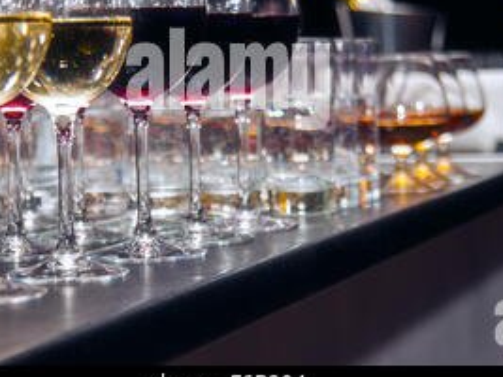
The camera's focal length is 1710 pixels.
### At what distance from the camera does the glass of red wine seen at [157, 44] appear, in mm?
1015 mm

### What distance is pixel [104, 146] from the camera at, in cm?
118.1 cm

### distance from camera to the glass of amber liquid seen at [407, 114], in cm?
131.2 cm

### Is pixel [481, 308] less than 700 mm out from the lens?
No

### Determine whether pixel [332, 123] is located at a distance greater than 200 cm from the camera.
No

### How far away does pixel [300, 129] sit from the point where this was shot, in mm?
1170 mm

